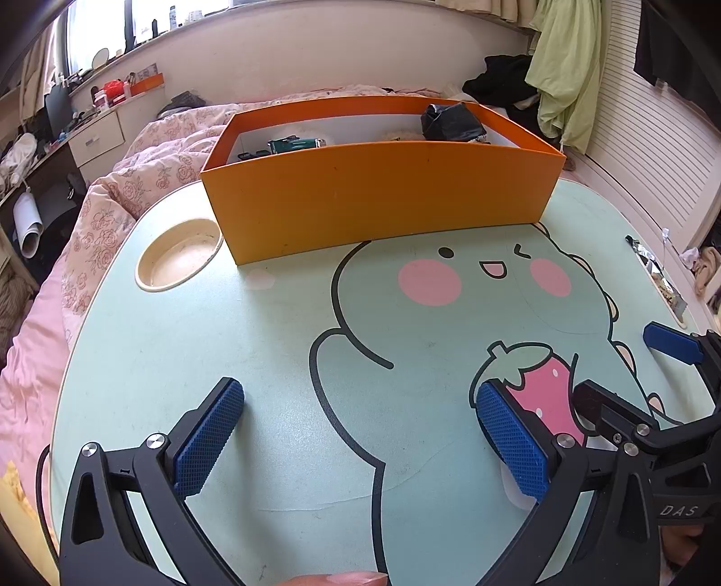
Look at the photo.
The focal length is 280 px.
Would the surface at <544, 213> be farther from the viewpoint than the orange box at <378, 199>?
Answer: Yes.
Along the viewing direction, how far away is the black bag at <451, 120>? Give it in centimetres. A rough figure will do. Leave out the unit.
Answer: 18
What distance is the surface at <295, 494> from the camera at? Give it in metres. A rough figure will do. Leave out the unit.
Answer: 0.09
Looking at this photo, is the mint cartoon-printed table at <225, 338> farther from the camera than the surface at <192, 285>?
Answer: No.
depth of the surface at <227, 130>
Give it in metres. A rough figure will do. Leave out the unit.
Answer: 0.15
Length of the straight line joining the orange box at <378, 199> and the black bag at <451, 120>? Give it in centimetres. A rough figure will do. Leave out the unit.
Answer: 12
